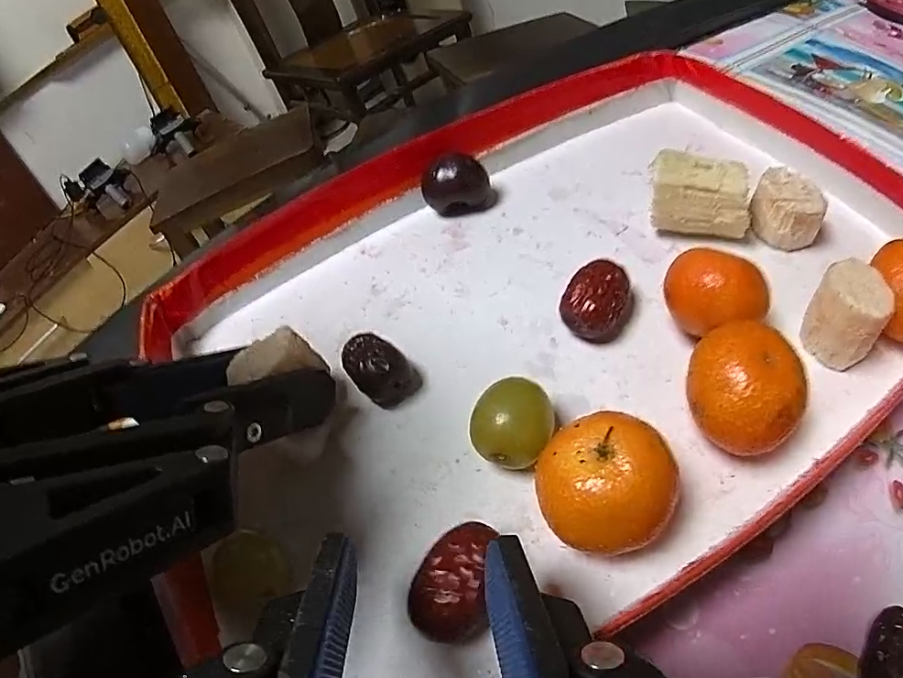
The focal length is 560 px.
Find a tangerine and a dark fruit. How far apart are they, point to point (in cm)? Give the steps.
Tangerine: pixel (604, 472), depth ≈ 12.3 cm
Dark fruit: pixel (446, 592), depth ≈ 13.2 cm
Offset across the image ≈ 4.7 cm
Depth offset = 13.2 - 12.3 = 0.9 cm
Distance = √(offset across the image² + depth offset²) = √(4.7² + 0.9²) = 4.8 cm
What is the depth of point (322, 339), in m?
0.219
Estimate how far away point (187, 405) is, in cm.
13.9
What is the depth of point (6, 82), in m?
1.224
